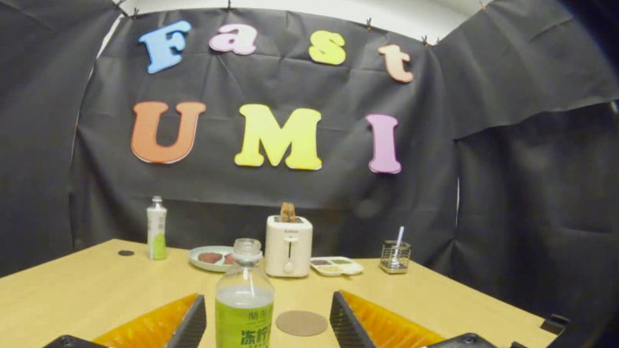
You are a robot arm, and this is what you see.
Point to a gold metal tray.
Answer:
not in this picture
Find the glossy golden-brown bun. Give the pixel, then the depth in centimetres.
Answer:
not in view
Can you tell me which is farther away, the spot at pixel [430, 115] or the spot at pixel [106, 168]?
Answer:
the spot at pixel [430, 115]
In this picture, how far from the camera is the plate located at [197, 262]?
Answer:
59.5cm
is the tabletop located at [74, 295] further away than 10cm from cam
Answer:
yes
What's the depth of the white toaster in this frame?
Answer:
62.9cm
